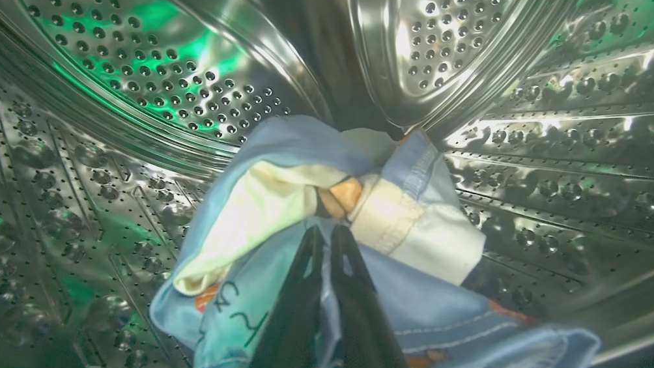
Query: Pixel column 221, row 111 is how far from the camera (cm)? Just the number.
Result: 34.1
Query: Pixel column 144, row 124 is how far from the camera (cm)? Just the number.
Result: 32.9
Query: Pixel column 554, row 90 is how far from the camera (cm)? Just the number.
Result: 25.4
Query: Pixel column 247, row 111 is how far from the camera (cm)? Just the number.
Result: 34.5
